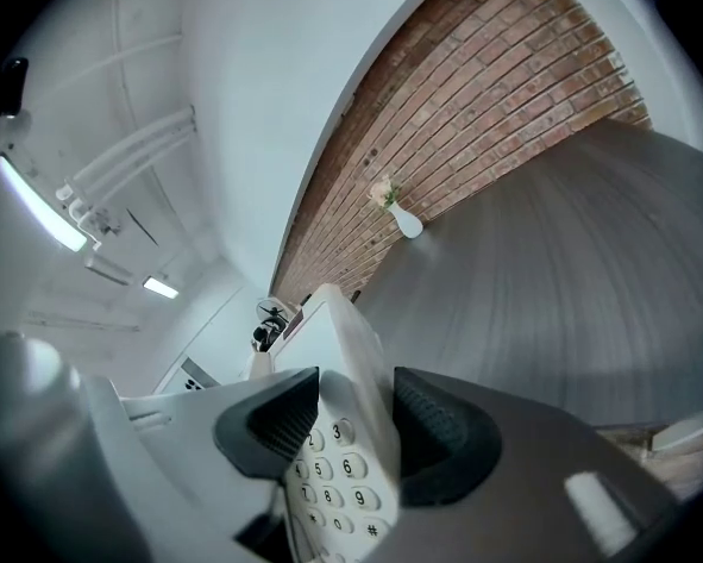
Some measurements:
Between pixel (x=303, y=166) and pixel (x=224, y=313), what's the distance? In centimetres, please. Approx. 432.8 cm
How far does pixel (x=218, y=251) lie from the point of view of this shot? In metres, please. Approx. 3.910 m
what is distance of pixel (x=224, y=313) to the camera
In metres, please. Approx. 3.869 m
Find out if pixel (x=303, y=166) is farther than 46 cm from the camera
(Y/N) Y
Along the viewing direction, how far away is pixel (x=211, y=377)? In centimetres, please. Approx. 365.8 cm
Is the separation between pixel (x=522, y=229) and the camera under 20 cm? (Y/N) N
